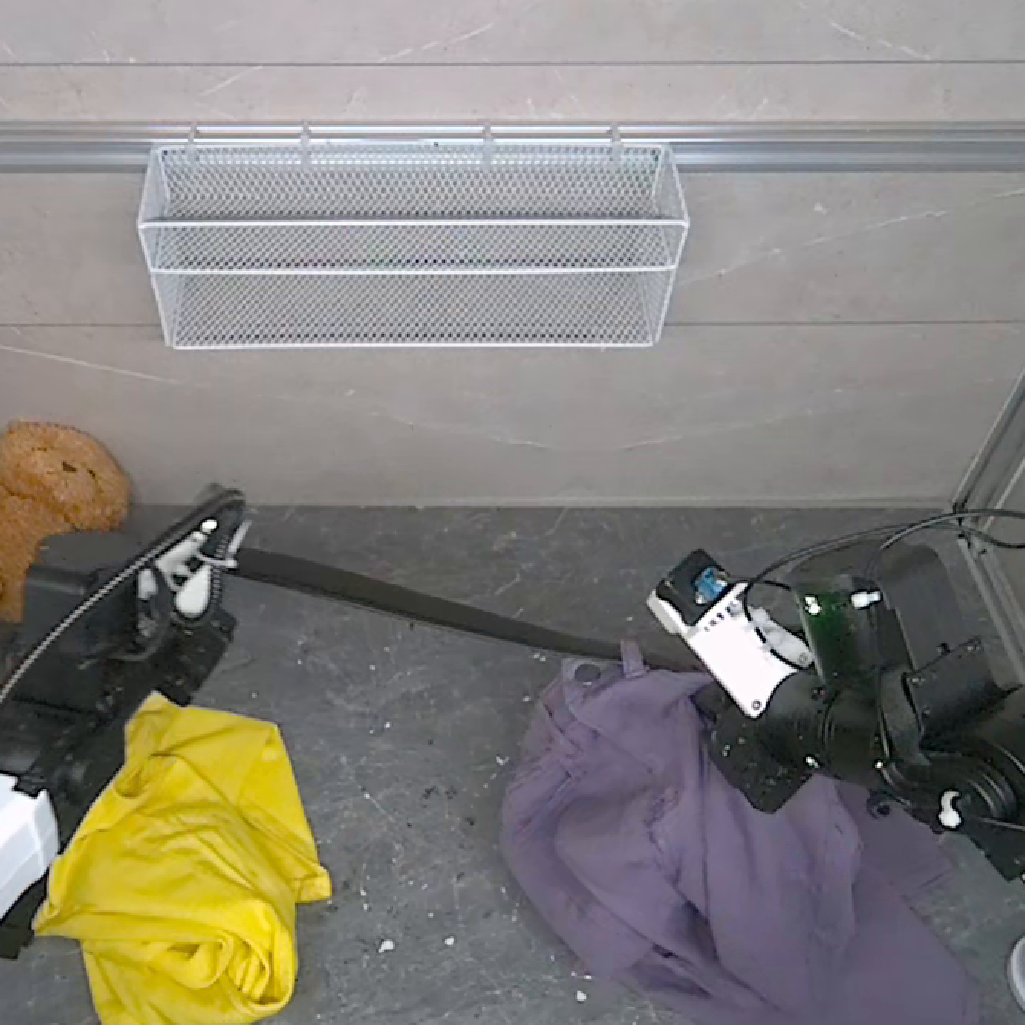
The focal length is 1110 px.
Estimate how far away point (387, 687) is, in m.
1.09
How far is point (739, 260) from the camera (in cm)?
103.7
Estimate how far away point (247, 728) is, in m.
1.04
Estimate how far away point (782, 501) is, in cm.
125.2
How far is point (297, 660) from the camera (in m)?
1.10
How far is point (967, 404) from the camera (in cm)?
116.8
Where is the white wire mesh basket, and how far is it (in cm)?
(334, 225), 99.1 cm
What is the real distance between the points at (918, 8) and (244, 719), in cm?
81.1
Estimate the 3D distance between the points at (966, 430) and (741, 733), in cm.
74.6
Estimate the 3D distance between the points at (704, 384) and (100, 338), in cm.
60.5
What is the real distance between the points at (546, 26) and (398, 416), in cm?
41.3
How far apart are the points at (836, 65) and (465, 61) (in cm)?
29.7
